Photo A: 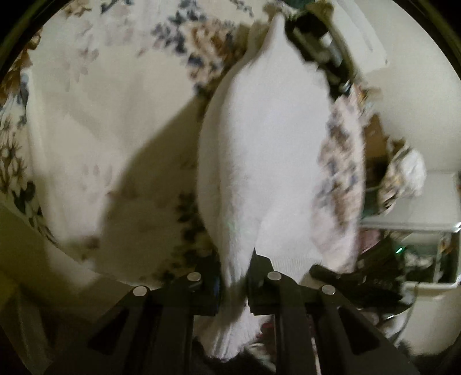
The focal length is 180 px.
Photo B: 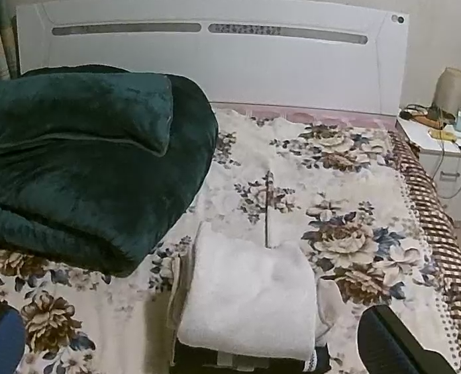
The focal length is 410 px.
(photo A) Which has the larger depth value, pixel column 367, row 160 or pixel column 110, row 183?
Pixel column 367, row 160
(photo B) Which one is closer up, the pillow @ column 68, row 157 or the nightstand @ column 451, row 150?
The pillow
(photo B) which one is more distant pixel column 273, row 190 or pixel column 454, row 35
Pixel column 454, row 35
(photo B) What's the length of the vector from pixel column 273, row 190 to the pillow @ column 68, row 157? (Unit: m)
0.631 meters
